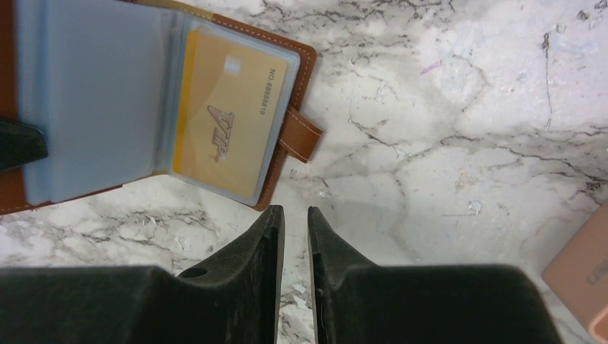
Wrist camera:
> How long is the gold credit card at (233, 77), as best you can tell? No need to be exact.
Approx. 9 centimetres
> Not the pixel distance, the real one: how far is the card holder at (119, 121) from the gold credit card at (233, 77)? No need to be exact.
Approx. 6 centimetres
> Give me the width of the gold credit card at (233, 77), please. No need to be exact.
Approx. 5 centimetres
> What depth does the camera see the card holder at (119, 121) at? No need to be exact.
Approx. 15 centimetres
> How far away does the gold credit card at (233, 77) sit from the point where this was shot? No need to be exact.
Approx. 17 centimetres
